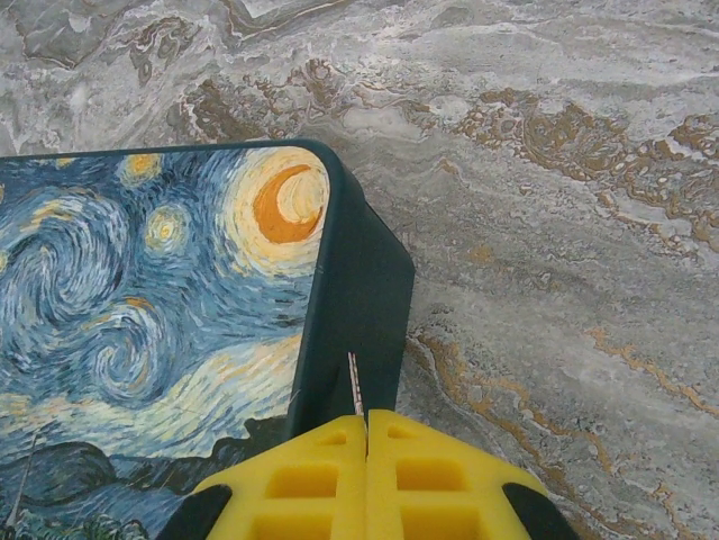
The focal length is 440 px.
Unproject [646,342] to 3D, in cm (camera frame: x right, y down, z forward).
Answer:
(8.9, 2.2, 13.5)

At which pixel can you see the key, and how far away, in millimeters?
[355,388], 105 millimeters

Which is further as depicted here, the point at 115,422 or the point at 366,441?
the point at 115,422

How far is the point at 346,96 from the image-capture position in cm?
20.4

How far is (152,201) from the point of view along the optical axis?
11.9 centimetres

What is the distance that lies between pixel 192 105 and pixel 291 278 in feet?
0.62

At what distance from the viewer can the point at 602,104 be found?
160 millimetres

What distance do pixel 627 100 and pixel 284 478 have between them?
16.8cm

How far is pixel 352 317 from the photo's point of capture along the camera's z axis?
0.11 metres

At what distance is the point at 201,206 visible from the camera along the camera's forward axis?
11.2cm

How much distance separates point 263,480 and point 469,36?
19.1cm

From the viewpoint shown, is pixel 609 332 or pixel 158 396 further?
pixel 609 332

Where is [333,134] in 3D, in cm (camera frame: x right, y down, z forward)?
(-1.3, -6.2, 20.1)

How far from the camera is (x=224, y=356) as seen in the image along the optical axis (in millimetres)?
98

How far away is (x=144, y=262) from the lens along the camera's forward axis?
0.11 meters

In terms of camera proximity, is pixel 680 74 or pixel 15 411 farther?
pixel 680 74

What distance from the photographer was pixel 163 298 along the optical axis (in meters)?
0.11

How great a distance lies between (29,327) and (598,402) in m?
0.17
